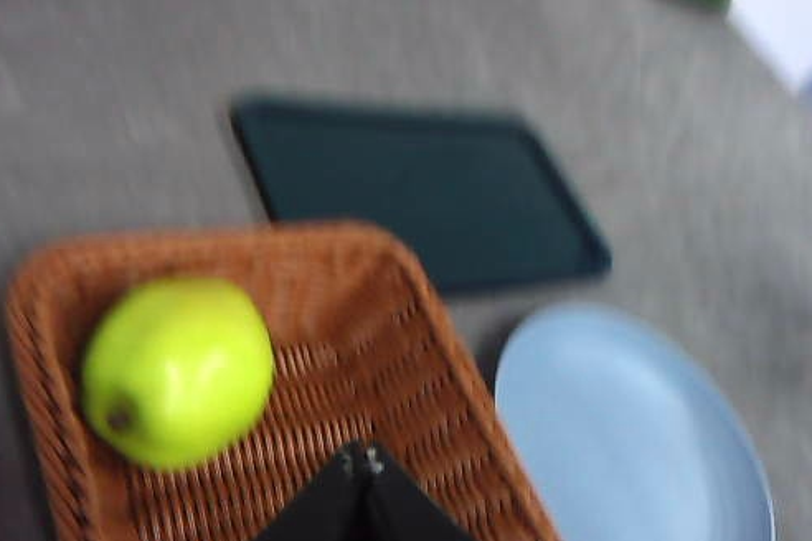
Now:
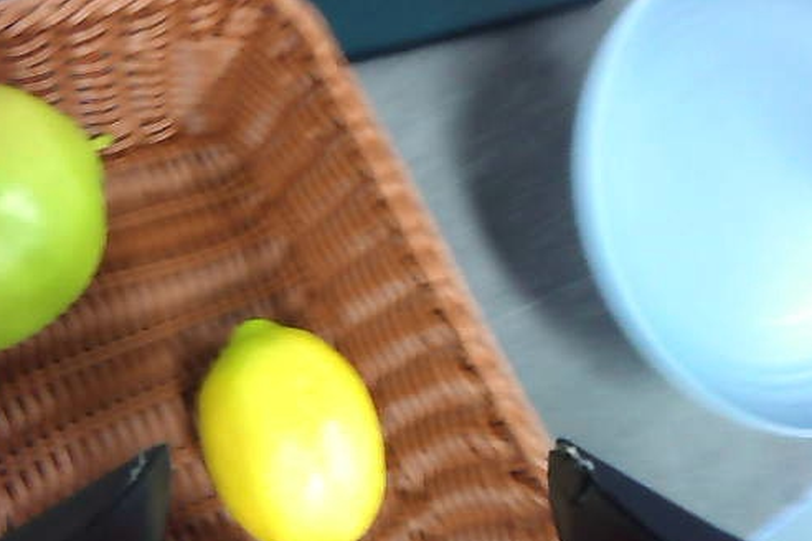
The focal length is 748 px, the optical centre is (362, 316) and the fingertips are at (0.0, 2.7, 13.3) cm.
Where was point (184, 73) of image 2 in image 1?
[315, 293]
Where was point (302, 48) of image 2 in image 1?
[405, 281]
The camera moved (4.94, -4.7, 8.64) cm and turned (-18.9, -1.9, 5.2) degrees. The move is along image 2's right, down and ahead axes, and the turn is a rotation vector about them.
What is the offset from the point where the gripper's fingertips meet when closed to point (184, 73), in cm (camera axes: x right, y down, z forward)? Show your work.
In image 1: (315, 293)
Lens distortion: small
With the camera's turn undone = (315, 293) rotated by (18.9, 1.9, -5.2) degrees = (324, 38)
Shift in x = 324 − 184 = 140 px
Pixels from centre = 324 − 362 = -38 px
Depth = (focal length × move right − pixels from centre × move ahead) / shift = (748 × 4.94 − (-38) × 8.64) / 140 = (3695.12 − (-328.32)) / 140 = 4023.44 / 140 = 28.7 cm
Right of the camera = (x − centre x) × depth / focal length = (184 − 362) × 28.7 / 748 = -6.8 cm
Down from the camera = (y − centre y) × depth / focal length = (73 − 316) × 28.7 / 748 = -9.3 cm
From the fingertips = (right, down, depth) − fingertips = (-6.8, -9.3, 28.7) − (0.0, 2.7, 13.3) = (-6.8, -12.0, 15.4) cm
Would closing now pinch that exact spot? no
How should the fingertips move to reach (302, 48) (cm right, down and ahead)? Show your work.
In image 1: (405, 281)
Lens distortion: small
With the camera's turn undone = (405, 281) rotated by (18.9, 1.9, -5.2) degrees = (419, 15)
Shift in x = 419 − 302 = 117 px
Pixels from centre = 419 − 362 = 57 px
Depth = (focal length × move right − pixels from centre × move ahead) / shift = (748 × 4.94 − 57 × 8.64) / 117 = (3695.12 − 492.48) / 117 = 3202.64 / 117 = 27.4 cm
Right of the camera = (x − centre x) × depth / focal length = (302 − 362) × 27.4 / 748 = -2.2 cm
Down from the camera = (y − centre y) × depth / focal length = (48 − 316) × 27.4 / 748 = -9.8 cm
From the fingertips = (right, down, depth) − fingertips = (-2.2, -9.8, 27.4) − (0.0, 2.7, 13.3) = (-2.2, -12.5, 14.1) cm
Would closing now pinch that exact spot? no
